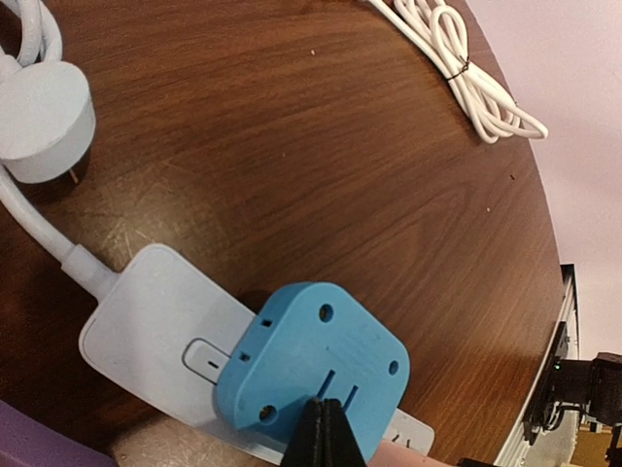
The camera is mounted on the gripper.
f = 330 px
Which is nearest the camera out of pixel x=117, y=160 and pixel x=126, y=307?
=> pixel x=126, y=307
How far is pixel x=514, y=60 from me, looking through this camera? Roughly is fine.
=> around 35cm
How far is pixel x=542, y=388 from me, looking through this camera? Roughly is fine.
=> around 33cm
Is it pixel x=573, y=388 or pixel x=256, y=344 that's closer to the camera?
=> pixel x=256, y=344
If I'm looking through this camera, how far away is pixel x=45, y=120? Roughly is fine.
=> around 6cm
